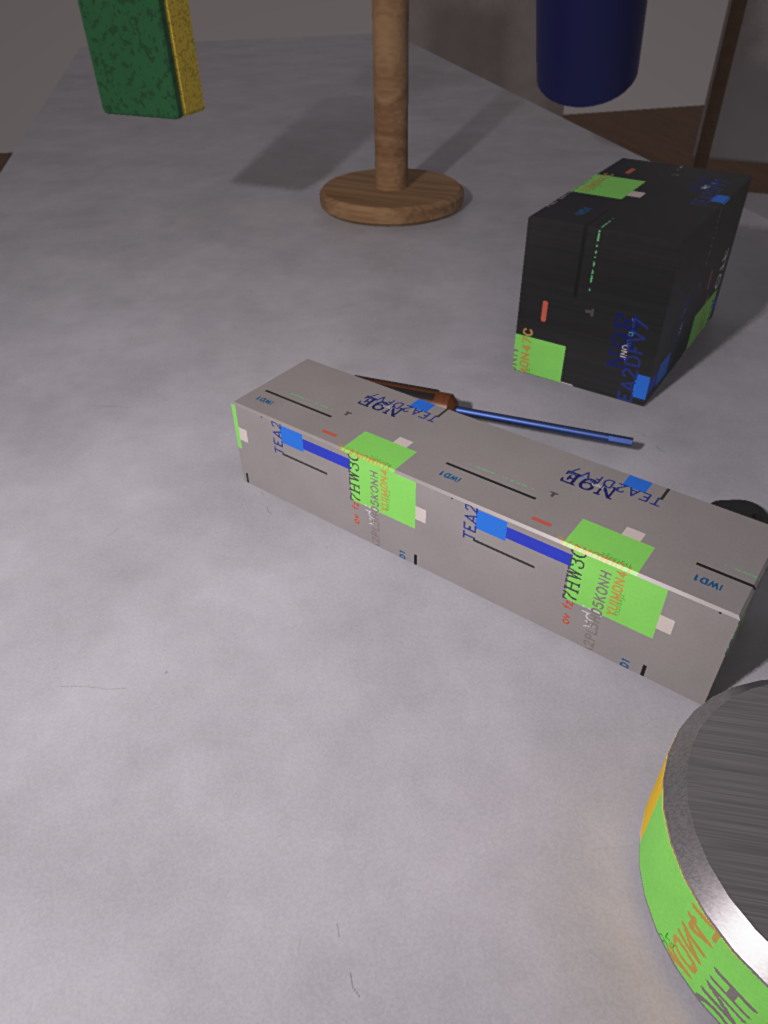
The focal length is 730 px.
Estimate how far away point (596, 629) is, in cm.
22.7
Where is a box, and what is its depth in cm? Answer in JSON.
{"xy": [512, 520], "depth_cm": 22.6}
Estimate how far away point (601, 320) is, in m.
0.338
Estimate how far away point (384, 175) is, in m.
0.575
